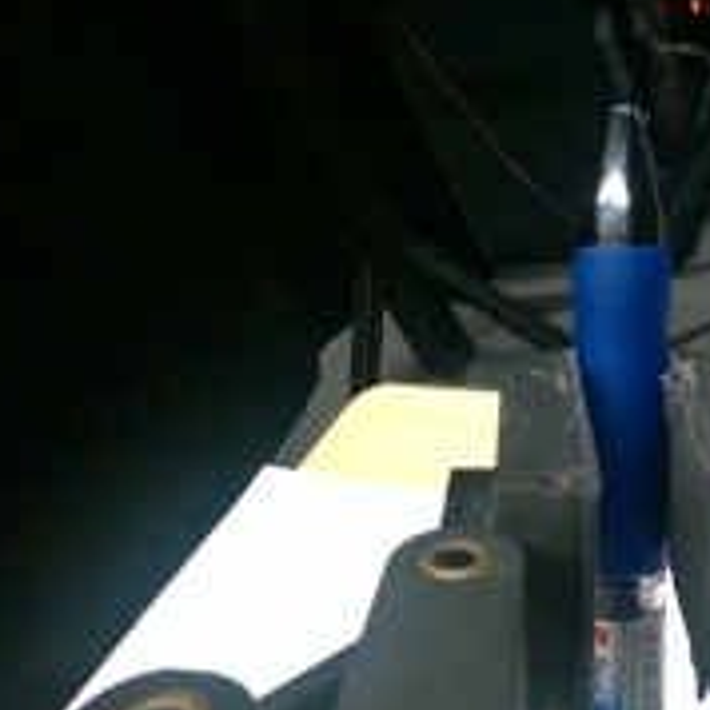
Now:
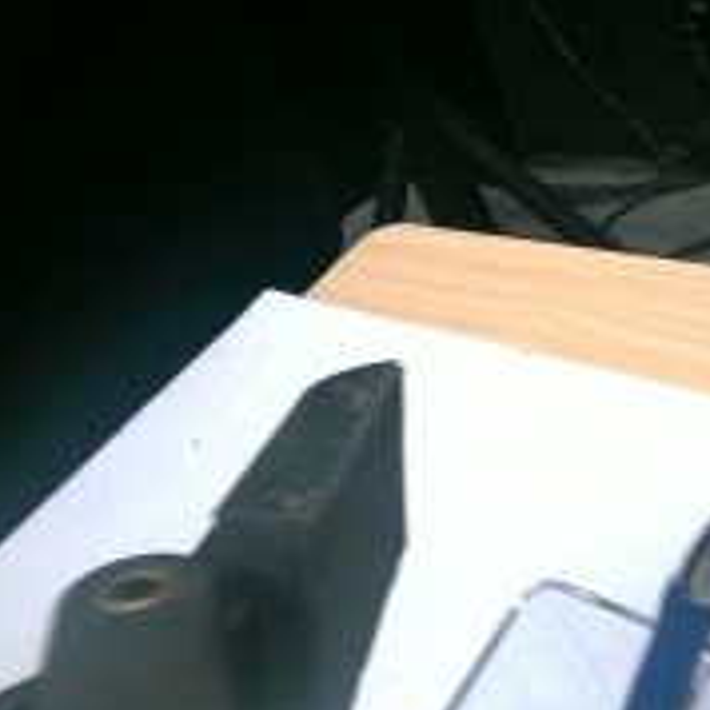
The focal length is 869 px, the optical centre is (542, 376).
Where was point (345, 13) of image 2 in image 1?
[307, 161]
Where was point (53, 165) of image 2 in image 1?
[37, 341]
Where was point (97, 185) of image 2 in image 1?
[80, 354]
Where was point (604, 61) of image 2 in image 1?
[558, 177]
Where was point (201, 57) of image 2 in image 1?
[172, 219]
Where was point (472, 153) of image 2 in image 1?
[441, 277]
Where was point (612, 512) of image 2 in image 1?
hidden
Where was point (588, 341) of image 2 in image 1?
hidden
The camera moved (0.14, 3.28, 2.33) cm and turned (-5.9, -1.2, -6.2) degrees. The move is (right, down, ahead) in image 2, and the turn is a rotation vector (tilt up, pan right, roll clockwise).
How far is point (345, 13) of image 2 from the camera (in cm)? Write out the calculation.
Match in image 1: (307, 161)
Lens distortion: small
Without the rotation = (307, 161) rotated by (5.9, 1.2, 6.2) degrees = (349, 41)
Disparity in y = 41 - 13 = 28 px
Pixels from centre = 41 - 376 = -335 px
Depth = (focal length × move down - pixels from centre × move ahead) / disparity = (869 × 3.28 - (-335) × 2.33) / 28 = (2850.32 - (-780.55)) / 28 = 3630.87 / 28 = 129.7 cm
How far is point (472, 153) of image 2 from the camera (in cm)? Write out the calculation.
Match in image 1: (441, 277)
Lens distortion: small
Without the rotation = (441, 277) rotated by (5.9, 1.2, 6.2) degrees = (474, 176)
Disparity in y = 176 - 153 = 23 px
Pixels from centre = 176 - 376 = -200 px
Depth = (focal length × move down - pixels from centre × move ahead) / disparity = (869 × 3.28 - (-200) × 2.33) / 23 = (2850.32 - (-466)) / 23 = 3316.32 / 23 = 144.2 cm
